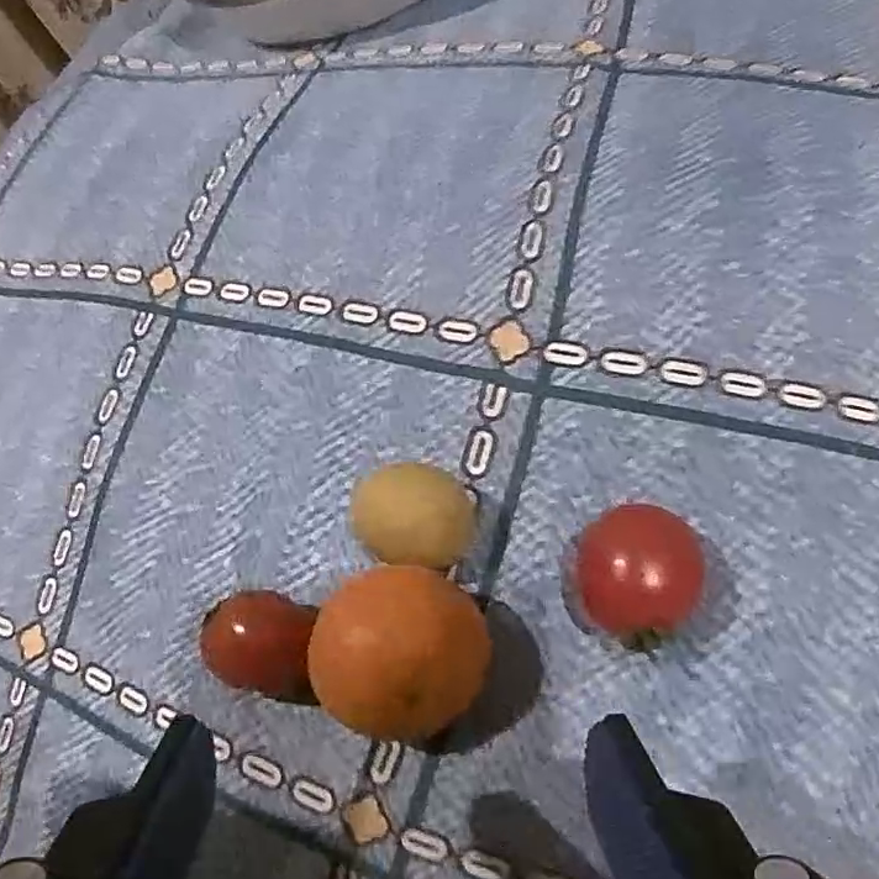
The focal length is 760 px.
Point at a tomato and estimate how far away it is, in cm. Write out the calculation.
Location: (637, 563)
Endpoints: (581, 536), (695, 608)
Size in pixels = √((695 − 581)² + (608 − 536)²) = 135 px
Actual size ≈ 2.9 cm
Depth = focal length × actual size ÷ size in pixels = 760 × 2.9 ÷ 135 = 16.3 cm
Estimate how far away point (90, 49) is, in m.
0.343
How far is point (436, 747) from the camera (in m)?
0.177
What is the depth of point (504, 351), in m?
0.201
